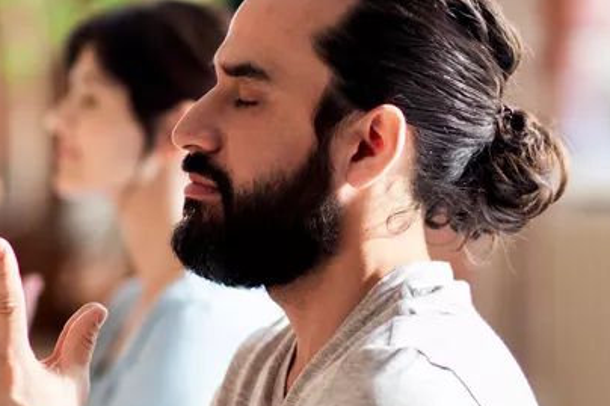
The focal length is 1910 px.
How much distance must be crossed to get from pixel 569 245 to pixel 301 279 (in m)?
4.75

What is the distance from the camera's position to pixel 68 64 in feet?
7.60

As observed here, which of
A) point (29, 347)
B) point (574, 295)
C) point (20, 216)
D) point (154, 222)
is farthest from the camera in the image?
point (20, 216)

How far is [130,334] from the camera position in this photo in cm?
212

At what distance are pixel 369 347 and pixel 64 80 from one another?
107cm

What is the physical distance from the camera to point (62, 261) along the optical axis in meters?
9.29

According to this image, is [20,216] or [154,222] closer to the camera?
[154,222]

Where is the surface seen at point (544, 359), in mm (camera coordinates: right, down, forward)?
(801, 525, 6370)

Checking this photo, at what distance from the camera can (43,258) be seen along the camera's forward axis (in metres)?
9.42

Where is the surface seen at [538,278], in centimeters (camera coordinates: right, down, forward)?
(78, 25, 640)

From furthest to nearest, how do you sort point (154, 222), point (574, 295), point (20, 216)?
1. point (20, 216)
2. point (574, 295)
3. point (154, 222)

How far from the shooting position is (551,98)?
6.50 meters

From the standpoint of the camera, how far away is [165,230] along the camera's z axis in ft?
7.00

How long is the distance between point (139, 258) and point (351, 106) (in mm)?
746

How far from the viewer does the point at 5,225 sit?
9.70 meters

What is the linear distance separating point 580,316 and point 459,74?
15.5 feet

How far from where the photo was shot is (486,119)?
151 cm

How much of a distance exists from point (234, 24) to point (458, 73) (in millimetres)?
179

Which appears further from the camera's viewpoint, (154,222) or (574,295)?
(574,295)

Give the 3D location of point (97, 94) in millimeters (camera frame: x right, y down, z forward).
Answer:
(-239, -125, 2212)

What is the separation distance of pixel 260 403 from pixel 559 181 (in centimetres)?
31

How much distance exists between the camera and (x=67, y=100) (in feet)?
7.46

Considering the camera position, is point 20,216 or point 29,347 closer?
point 29,347
